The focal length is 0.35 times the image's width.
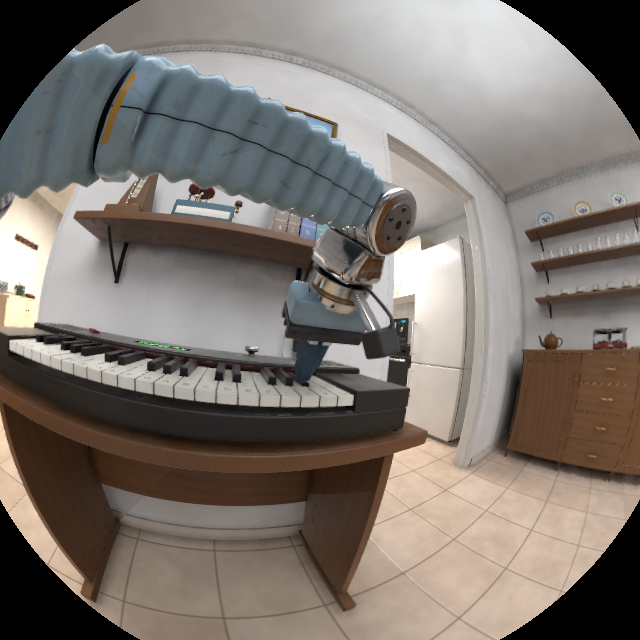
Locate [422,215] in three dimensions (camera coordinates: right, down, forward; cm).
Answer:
(135.0, -137.6, 247.7)

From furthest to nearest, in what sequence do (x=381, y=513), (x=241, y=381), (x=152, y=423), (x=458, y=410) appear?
(x=458, y=410) → (x=381, y=513) → (x=241, y=381) → (x=152, y=423)

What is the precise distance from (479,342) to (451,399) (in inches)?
24.40

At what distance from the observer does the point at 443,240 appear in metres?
2.535

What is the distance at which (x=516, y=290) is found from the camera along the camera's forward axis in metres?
1.448

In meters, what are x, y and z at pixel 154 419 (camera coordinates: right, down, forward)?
(-0.175, 0.105, 0.172)

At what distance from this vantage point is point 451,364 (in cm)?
161.1

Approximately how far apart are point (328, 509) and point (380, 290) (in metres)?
0.738

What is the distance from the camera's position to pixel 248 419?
0.213 m

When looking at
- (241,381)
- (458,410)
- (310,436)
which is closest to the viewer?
(310,436)

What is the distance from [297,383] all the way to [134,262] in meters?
0.591

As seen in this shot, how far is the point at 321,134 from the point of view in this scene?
0.094 m

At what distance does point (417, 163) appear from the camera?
1.093 meters

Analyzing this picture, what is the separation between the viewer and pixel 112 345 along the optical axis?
0.840ft

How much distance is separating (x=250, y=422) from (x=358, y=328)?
0.161 meters

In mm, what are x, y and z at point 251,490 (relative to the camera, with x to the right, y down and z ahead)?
(-210, 522, 515)

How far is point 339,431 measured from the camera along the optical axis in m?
0.253

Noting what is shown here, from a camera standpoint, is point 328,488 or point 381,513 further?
point 381,513

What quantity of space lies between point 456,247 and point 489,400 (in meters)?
1.318

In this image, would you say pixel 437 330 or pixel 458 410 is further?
pixel 437 330

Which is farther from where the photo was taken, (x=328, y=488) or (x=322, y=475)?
(x=322, y=475)

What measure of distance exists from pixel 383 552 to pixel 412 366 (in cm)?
174.8

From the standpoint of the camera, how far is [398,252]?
9.636 feet
